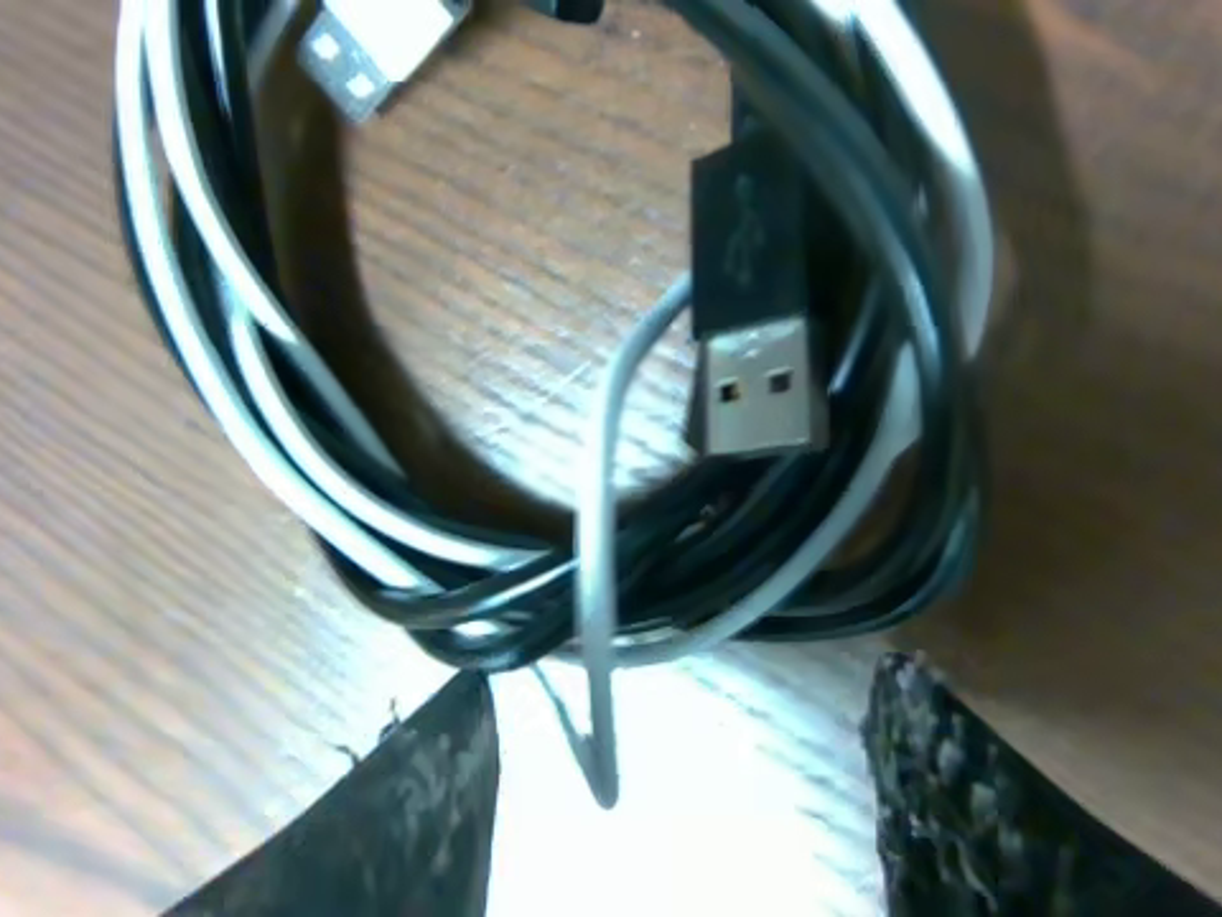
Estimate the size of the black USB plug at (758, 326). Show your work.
True size ≈ 3.6 cm
Edge pixels: (752, 130), (762, 454)
Size in pixels = √((762 - 752)² + (454 - 130)²) = 324 px
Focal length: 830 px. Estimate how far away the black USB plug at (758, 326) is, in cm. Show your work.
Distance from the camera = focal length · true size / size in pixels = 830 · 3.6 / 324 = 9.2 cm
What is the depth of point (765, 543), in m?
0.096
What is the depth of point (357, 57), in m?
0.112
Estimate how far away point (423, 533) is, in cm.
11.3
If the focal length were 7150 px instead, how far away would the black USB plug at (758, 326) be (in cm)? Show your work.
Distance from the camera = focal length · true size / size in pixels = 7150 · 3.6 / 324 = 79.4 cm
